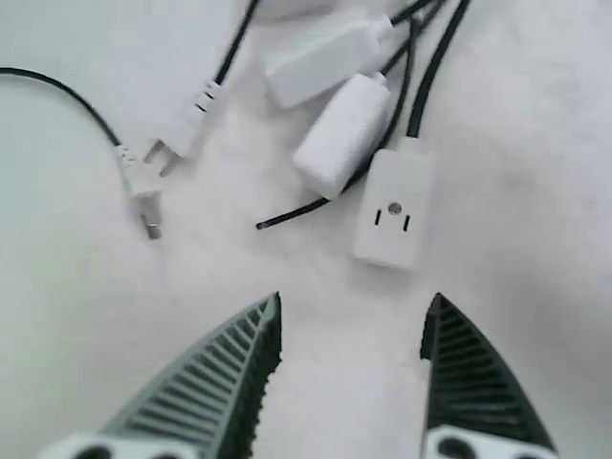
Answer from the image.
Distance of the spot at pixel column 267, row 218 relative to the outlet socket at pixel column 392, row 211? No need to be exact.

7 centimetres

Between the spot at pixel column 284, row 239 and the spot at pixel column 531, row 359, what's the distance? No need to be exact.

12 centimetres

What's the camera depth reading for the outlet socket at pixel column 392, row 211? No need to be exact.

18 centimetres

Find the distance between the spot at pixel column 284, row 239 and the camera. No need to be exact.

21 centimetres

What's the distance from my viewpoint to the spot at pixel column 545, row 303? No need to be exact.

18 centimetres

I need to know if the spot at pixel column 25, row 205 is closer than 56 centimetres to the camera.

yes

Distance between the spot at pixel column 606, row 22 and the spot at pixel column 560, row 405 please
No need to be exact.

16 centimetres

